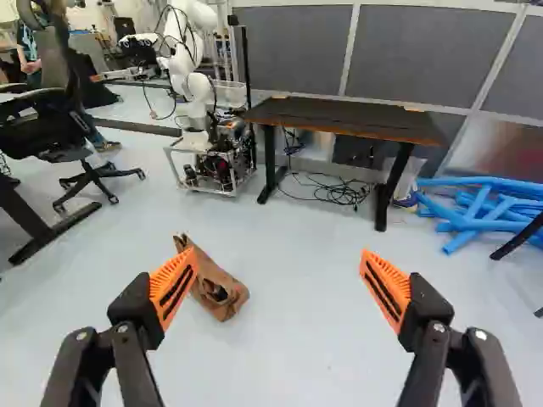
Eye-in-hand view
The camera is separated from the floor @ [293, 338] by eighty-nine centimetres.
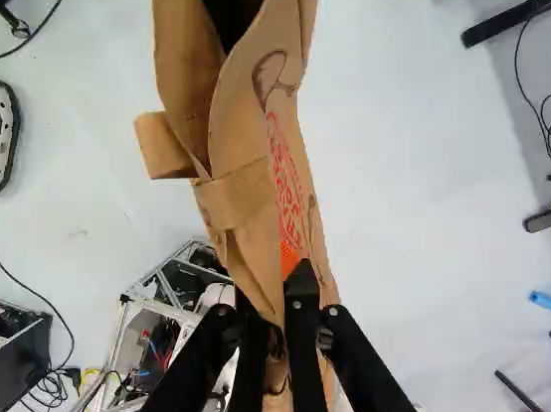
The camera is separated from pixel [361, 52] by ninety-nine centimetres.
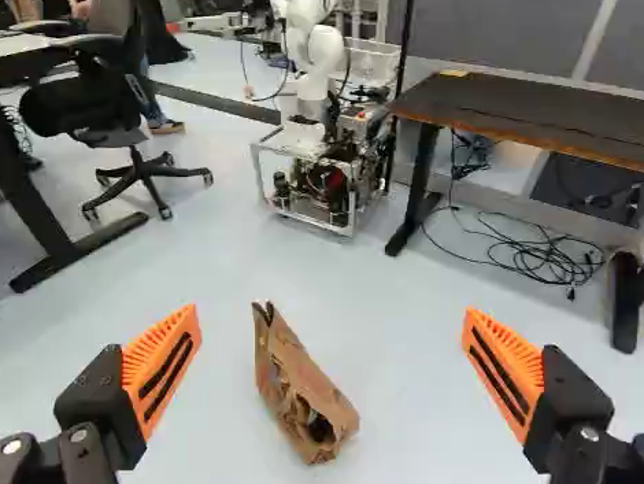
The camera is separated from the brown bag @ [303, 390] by seventy-one centimetres.
